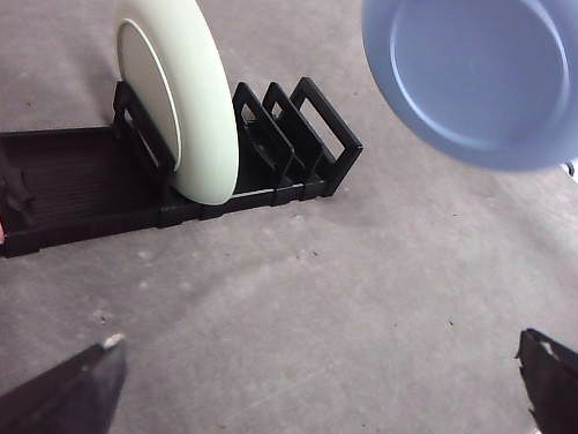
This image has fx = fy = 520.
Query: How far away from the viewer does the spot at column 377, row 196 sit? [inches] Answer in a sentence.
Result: Relative to the camera, the spot at column 377, row 196 sits at a depth of 25.7in.
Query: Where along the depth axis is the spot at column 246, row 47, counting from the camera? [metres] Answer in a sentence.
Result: Along the camera's viewing axis, the spot at column 246, row 47 is 0.754m out.
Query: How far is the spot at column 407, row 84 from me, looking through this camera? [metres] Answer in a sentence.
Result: Seen from the camera, the spot at column 407, row 84 lies at a depth of 0.358m.
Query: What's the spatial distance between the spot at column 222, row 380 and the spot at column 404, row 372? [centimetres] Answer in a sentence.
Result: The actual distance between the spot at column 222, row 380 and the spot at column 404, row 372 is close to 17.7cm.
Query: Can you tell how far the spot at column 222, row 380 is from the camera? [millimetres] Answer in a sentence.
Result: Seen from the camera, the spot at column 222, row 380 lies at a depth of 405mm.
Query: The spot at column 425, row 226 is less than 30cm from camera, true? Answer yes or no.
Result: no
